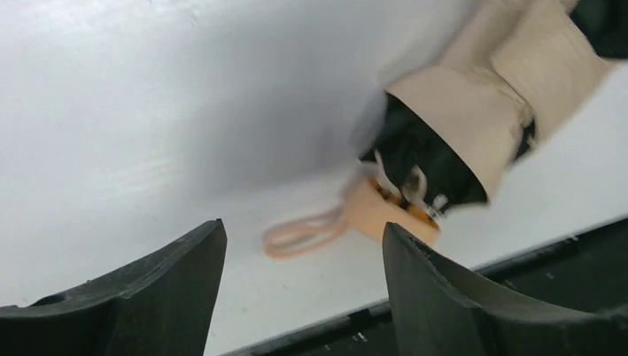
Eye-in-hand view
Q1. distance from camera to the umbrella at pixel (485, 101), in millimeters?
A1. 157 mm

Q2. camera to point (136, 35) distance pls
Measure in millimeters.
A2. 170 mm

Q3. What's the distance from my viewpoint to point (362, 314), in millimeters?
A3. 255 mm

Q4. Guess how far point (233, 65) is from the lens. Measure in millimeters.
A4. 181 mm

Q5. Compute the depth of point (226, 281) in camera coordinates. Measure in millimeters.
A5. 226 mm

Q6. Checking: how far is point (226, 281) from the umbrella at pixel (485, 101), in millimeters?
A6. 168 mm

